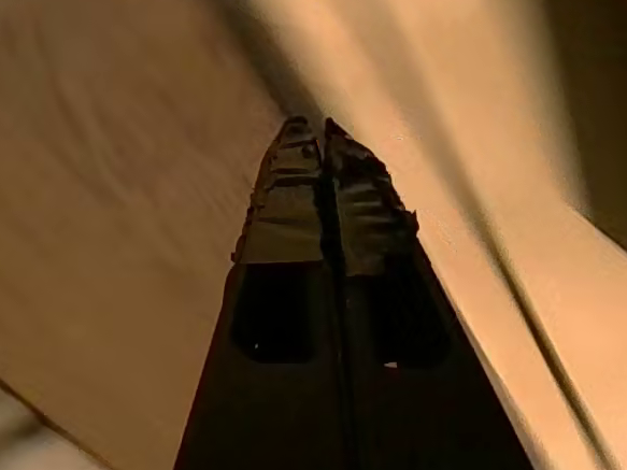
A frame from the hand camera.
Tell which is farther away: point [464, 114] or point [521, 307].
point [521, 307]

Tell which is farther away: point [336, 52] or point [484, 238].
point [484, 238]

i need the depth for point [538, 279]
about 24.5 cm

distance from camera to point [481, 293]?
about 24.5 cm

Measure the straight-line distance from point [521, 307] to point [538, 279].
about 1.2 cm

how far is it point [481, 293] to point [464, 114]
about 6.8 cm

